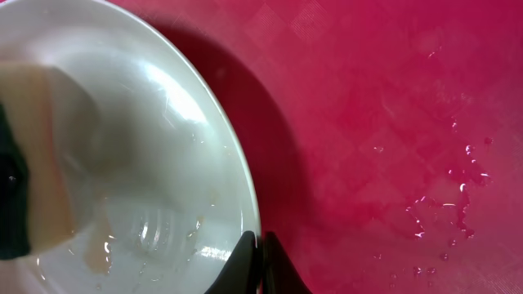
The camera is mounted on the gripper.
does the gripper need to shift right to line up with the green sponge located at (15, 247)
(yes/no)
no
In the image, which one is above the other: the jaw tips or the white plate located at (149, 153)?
the white plate located at (149, 153)
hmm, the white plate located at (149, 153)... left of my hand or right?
left
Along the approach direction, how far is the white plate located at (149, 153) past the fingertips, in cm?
3.3 cm
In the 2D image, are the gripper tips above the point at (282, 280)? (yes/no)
yes
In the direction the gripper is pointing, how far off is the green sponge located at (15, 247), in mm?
21 mm
